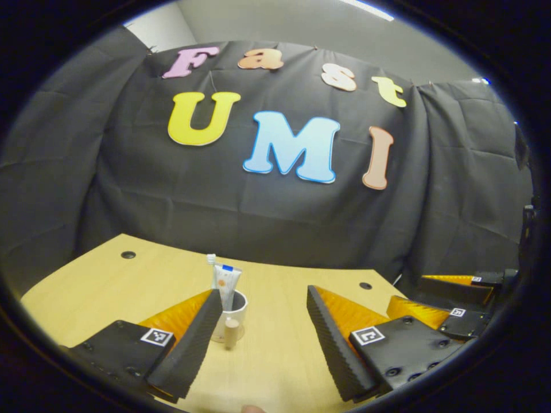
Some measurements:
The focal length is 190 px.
The camera depth at the point at (x=243, y=84) is 76.3 cm.
The camera depth at the toothpaste @ (x=225, y=284) is 29.3 cm.
The point at (x=126, y=209) and the toothpaste @ (x=225, y=284) are 83.1 cm apart.
The point at (x=287, y=273) is at a depth of 66.6 cm.
Of the point at (x=344, y=308) and the point at (x=260, y=113), the camera is farther from the point at (x=260, y=113).
The camera sees the point at (x=126, y=209) at a depth of 73.2 cm.
The distance separating the point at (x=260, y=113) and the point at (x=224, y=144) is roughly 25.1 cm.
Seen from the camera, the point at (x=266, y=232) lies at a depth of 83.8 cm.
